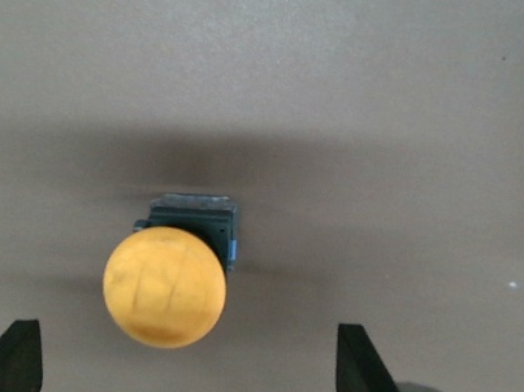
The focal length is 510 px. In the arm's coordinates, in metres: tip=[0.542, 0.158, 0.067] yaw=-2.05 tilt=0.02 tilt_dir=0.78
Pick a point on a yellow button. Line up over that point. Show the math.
Yellow button: pixel (165, 286)
Going straight down, the gripper lands at: (193, 336)
Error right in the picture ≈ -0.007 m
Error up in the picture ≈ 0.020 m
Picture right, in the arm's axes = (cos(yaw), sin(yaw)) = (cos(-2.05), sin(-2.05)) = (-0.461, -0.887)
Picture up, in the arm's axes = (-sin(yaw), cos(yaw)) = (0.887, -0.461)
Move = error right × picture right + error up × picture up = -0.007 × (-0.461, -0.887) + 0.020 × (0.887, -0.461) = (0.021, -0.003) m
New position = tip + move = (0.542, 0.158) + (0.021, -0.003) = (0.563, 0.155) m
Distance to move = √(0.021² + (-0.003)²) = 0.021 m
Lined up before moving (within 0.02 m)? 0.021 ≥ 0.02, so no
